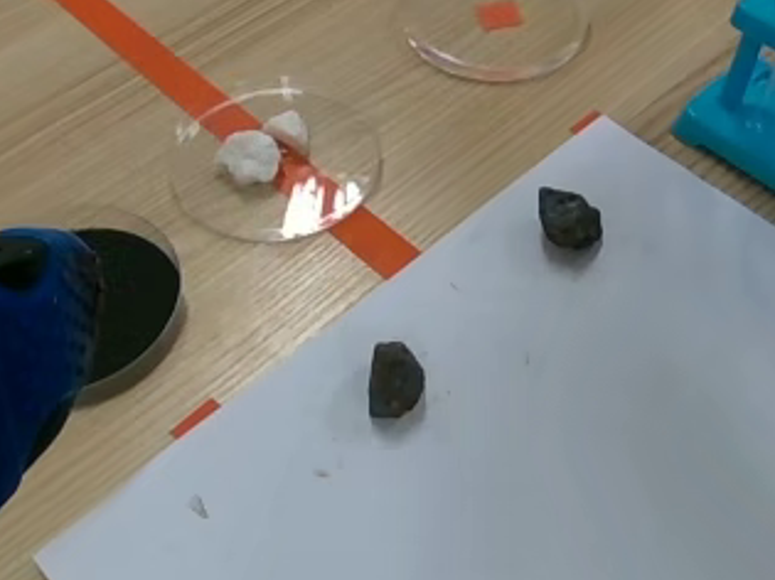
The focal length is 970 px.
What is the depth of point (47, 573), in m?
0.312
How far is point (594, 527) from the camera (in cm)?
32.0
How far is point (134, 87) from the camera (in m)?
0.453
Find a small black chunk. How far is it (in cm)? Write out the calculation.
Location: (397, 387)
Edges: (397, 342), (397, 416)
Apparent span = 416 - 342 = 74 px
Real span ~ 2.6 cm
Depth = focal length * real span / apparent span = 970 * 2.6 / 74 = 34.1 cm
